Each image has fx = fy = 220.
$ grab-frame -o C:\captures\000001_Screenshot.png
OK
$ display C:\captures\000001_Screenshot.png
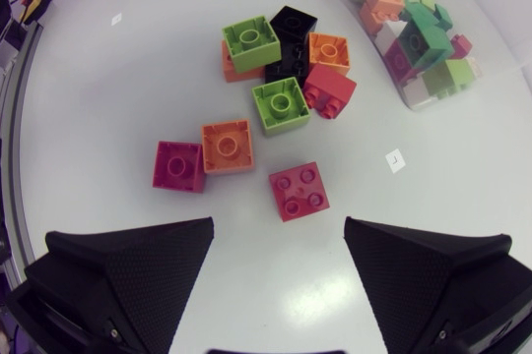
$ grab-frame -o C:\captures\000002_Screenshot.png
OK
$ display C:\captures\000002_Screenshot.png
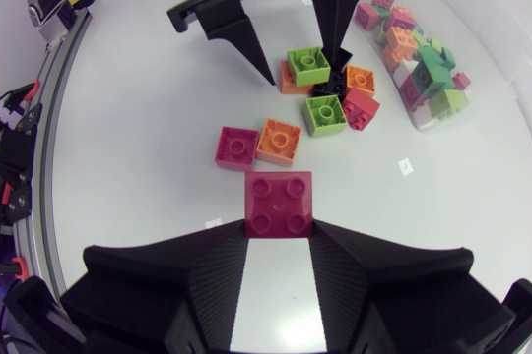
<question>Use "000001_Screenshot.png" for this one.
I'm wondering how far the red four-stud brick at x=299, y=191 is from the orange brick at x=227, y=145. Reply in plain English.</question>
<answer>Somewhere around 2 inches.</answer>
